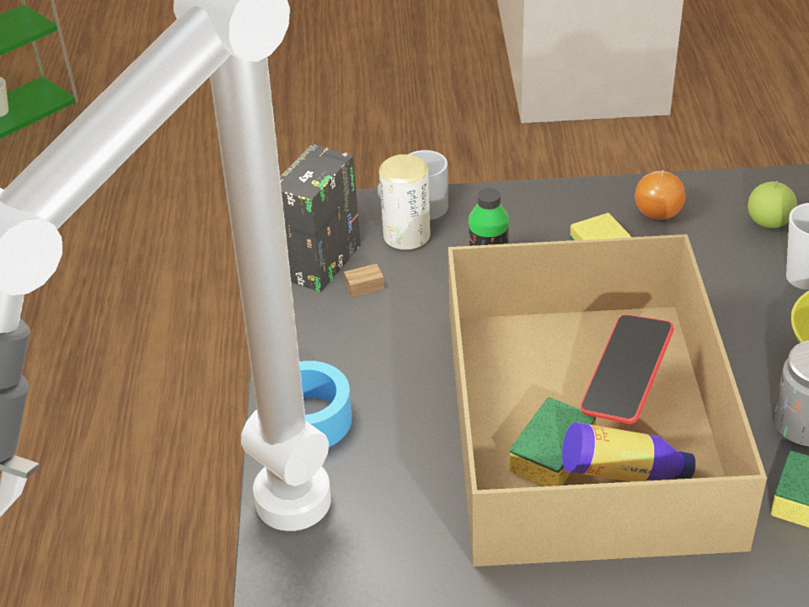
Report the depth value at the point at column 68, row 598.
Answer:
Roughly 2.14 m
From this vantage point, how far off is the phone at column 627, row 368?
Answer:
Roughly 1.49 m
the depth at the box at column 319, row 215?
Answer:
Roughly 1.66 m
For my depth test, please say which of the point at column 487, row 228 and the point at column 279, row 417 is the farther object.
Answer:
The point at column 487, row 228
